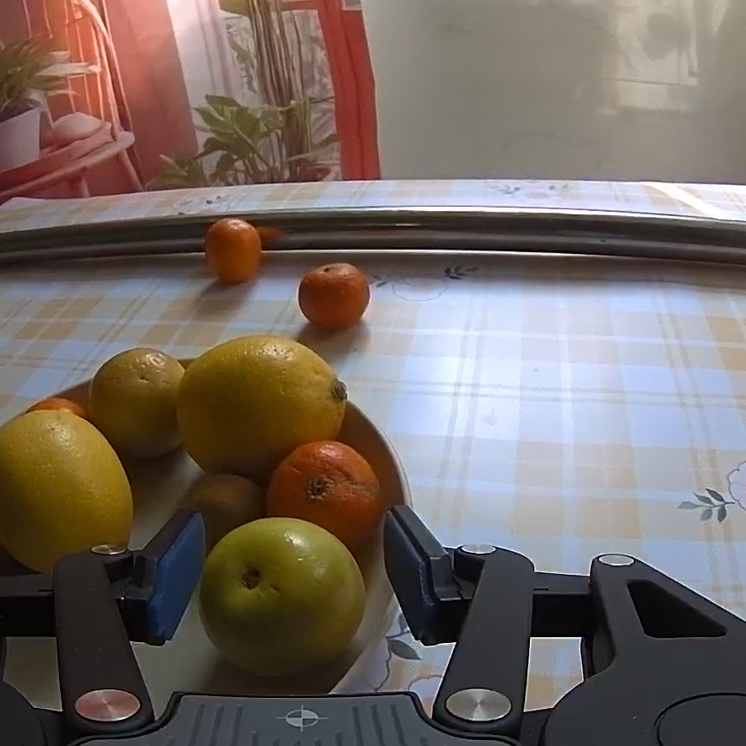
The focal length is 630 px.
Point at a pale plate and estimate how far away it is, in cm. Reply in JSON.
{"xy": [185, 664], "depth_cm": 18.6}
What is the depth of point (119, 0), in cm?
87.8
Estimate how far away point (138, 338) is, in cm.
36.6
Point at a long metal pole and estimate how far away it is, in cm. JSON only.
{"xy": [517, 230], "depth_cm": 35.8}
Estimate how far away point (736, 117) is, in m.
1.110
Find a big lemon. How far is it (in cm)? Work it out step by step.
Position in the image: (255, 397)
Edge pixels: (184, 446), (325, 361)
Apparent size = √((325 − 184)² + (446 − 361)²) = 165 px
Physical size ≈ 6.2 cm
Depth = focal length × physical size / apparent size = 630 × 6.2 / 165 = 23.7 cm
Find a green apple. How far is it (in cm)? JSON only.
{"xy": [283, 588], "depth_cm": 15.9}
